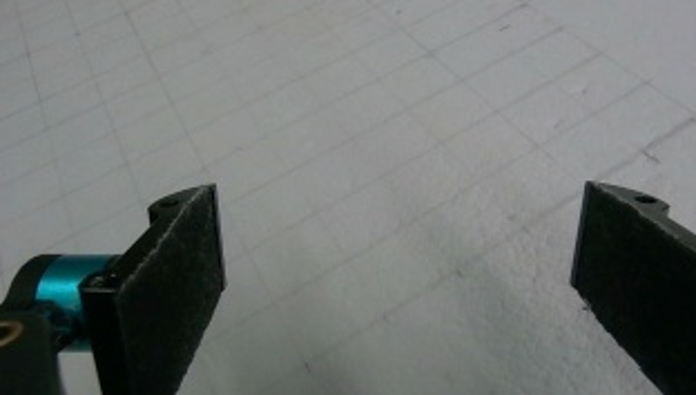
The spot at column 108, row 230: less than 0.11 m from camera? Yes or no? No
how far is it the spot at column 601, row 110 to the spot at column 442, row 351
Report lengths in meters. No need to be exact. Approx. 0.10 m
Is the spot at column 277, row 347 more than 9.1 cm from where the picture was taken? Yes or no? Yes
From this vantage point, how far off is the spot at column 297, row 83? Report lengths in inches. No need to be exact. Approx. 7 in
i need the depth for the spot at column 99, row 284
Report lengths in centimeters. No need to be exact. Approx. 6 cm
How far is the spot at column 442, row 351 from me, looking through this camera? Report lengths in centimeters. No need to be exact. Approx. 12 cm
